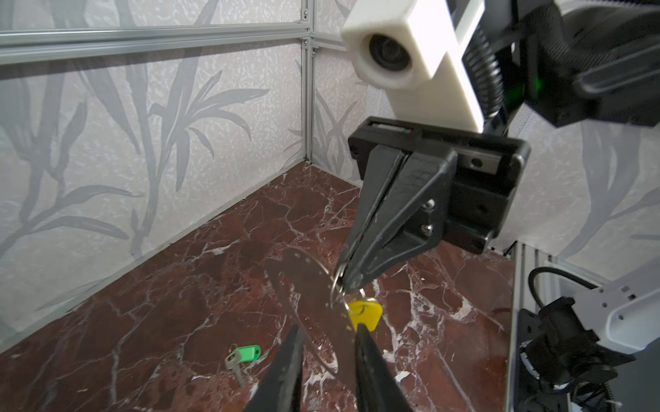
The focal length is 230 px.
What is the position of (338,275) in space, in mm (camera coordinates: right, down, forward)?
(5, 36, 125)

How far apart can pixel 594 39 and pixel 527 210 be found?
0.579 metres

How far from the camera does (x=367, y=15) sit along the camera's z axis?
89 millimetres

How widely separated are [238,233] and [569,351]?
2.108 ft

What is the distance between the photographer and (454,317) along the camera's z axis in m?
0.476

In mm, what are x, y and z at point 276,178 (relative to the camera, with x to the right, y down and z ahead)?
(-176, -85, 784)

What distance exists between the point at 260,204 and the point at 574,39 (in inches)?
25.63

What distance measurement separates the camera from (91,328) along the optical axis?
1.362 ft

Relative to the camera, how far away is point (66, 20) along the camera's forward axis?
0.334 metres

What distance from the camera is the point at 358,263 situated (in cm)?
12.3

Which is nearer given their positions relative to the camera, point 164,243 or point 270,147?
point 164,243

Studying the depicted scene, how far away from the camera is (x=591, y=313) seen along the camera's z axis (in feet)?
1.036

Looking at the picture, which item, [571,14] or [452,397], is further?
[452,397]

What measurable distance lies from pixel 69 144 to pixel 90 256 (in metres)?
0.214

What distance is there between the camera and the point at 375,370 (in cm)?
6.8

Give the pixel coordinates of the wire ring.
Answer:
(337, 285)

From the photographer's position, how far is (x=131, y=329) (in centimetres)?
41.7

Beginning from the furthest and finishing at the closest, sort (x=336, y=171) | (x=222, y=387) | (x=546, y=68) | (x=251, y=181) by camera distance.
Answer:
(x=336, y=171) → (x=251, y=181) → (x=222, y=387) → (x=546, y=68)
